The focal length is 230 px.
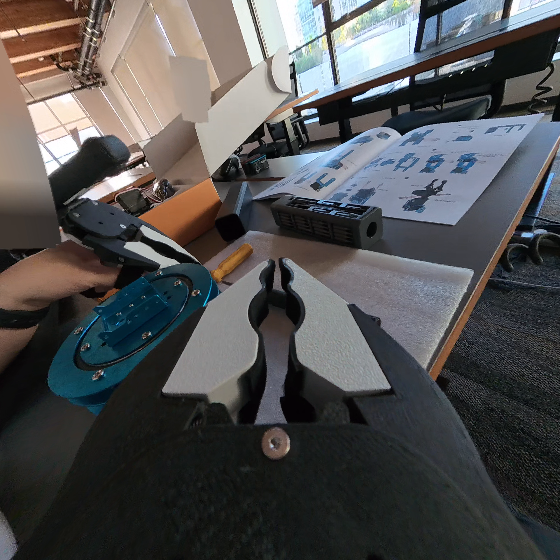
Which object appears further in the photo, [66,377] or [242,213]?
[242,213]

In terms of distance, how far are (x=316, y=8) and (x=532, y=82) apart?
2.549m

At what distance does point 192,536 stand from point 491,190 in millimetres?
379

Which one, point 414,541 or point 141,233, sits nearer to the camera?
point 414,541

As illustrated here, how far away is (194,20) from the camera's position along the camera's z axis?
3.796 m

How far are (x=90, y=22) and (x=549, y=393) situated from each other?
7.584 m

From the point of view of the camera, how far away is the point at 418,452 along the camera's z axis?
2.05 inches

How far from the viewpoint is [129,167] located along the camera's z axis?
7.915 ft

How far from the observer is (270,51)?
3.596m

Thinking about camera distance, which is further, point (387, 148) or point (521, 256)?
point (521, 256)

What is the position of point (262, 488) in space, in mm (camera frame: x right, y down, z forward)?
(-3, 39, 44)

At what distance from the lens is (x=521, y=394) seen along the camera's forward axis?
67.6 centimetres

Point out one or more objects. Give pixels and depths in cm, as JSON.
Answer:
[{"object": "open booklet", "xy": [424, 169], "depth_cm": 34.9}]

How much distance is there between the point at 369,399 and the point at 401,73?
4.429 ft

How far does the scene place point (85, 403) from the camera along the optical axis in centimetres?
13.0

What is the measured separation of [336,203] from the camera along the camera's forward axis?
0.293 meters

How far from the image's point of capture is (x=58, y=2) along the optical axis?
428.2 centimetres

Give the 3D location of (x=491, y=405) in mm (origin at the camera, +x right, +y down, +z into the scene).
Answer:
(613, 364, 680)
